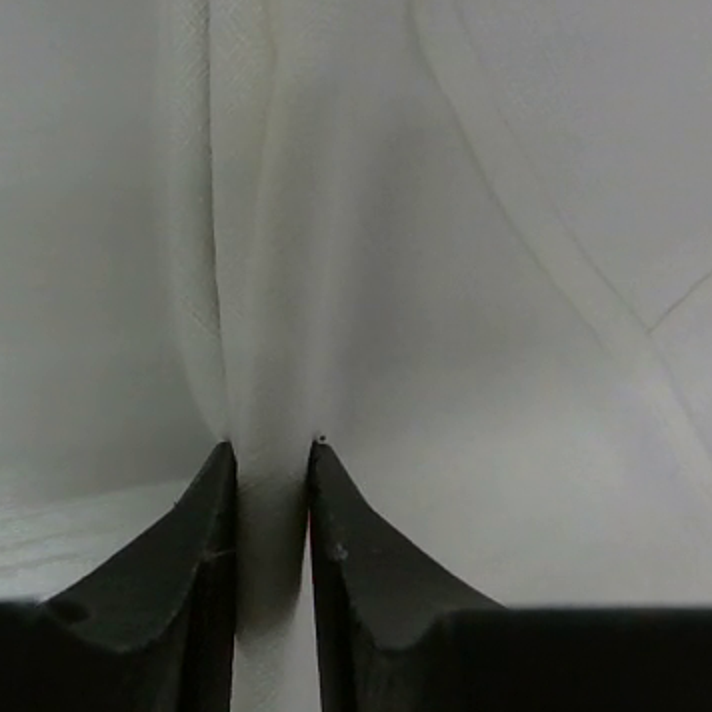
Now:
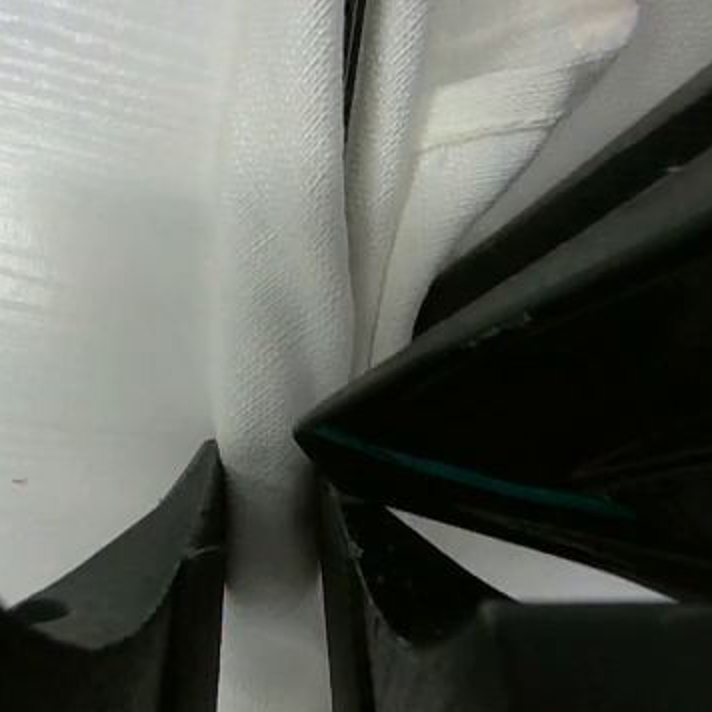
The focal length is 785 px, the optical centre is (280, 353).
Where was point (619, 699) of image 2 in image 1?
on the gripper
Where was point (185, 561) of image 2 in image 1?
on the gripper
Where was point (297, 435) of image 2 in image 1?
moved
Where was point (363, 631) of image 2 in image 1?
on the gripper
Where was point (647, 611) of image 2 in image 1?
on the gripper
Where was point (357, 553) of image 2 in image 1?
on the gripper
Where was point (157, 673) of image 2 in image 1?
on the gripper
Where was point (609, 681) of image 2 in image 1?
on the gripper
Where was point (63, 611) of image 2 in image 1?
on the gripper
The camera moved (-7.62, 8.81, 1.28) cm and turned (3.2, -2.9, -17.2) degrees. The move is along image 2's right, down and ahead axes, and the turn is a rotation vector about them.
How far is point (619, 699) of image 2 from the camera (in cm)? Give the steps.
In image 1: it moves with the camera, so can't triangulate
Depth by eye ≈ 3.2 cm
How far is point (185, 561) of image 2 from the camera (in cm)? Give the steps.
In image 1: it moves with the camera, so can't triangulate
Depth by eye ≈ 9.0 cm
